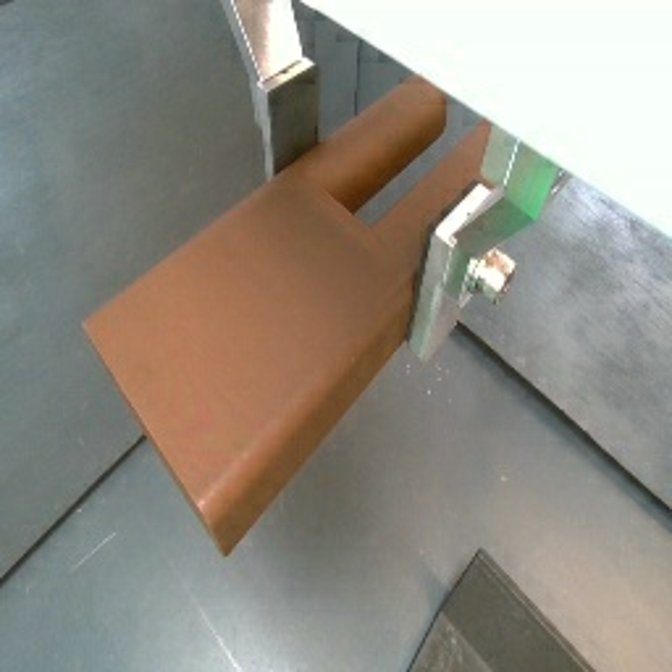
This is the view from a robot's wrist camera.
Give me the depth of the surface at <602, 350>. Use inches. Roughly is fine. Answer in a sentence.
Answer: The camera is 12 inches from the surface at <602, 350>.
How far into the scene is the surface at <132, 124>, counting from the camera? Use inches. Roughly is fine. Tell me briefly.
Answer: Roughly 11 inches.
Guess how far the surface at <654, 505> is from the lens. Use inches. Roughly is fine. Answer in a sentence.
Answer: That's 11 inches.
